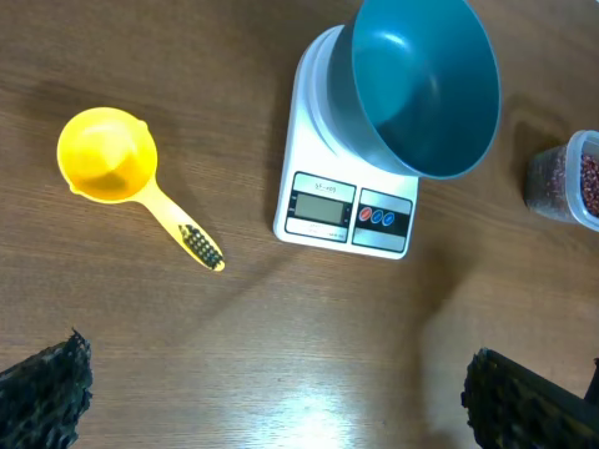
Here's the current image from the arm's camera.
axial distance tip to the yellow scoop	8.7 inches
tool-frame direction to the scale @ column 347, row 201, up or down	down
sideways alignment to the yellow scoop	left by 5.2 inches
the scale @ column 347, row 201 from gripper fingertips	11.8 inches
